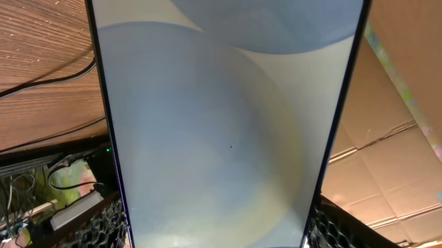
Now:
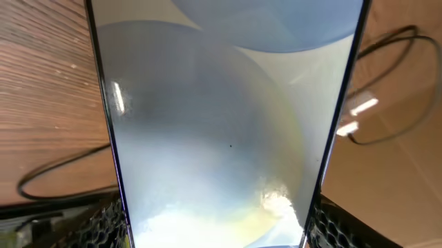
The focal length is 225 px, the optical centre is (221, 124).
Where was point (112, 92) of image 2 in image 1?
moved
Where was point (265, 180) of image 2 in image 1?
moved
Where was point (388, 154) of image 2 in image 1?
hidden
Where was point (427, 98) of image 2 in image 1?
hidden
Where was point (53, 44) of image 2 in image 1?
out of view
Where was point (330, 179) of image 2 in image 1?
hidden
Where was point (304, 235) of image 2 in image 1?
moved
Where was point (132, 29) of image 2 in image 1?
moved
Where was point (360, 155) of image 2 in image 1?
hidden
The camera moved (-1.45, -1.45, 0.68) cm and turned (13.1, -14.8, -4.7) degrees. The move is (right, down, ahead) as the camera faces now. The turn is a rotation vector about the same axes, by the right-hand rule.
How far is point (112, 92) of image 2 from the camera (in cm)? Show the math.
Match in image 1: it moved, so can't triangulate
Depth ≈ 7.1 cm
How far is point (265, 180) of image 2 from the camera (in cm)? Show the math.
Match in image 1: it moved, so can't triangulate
Depth ≈ 8.2 cm
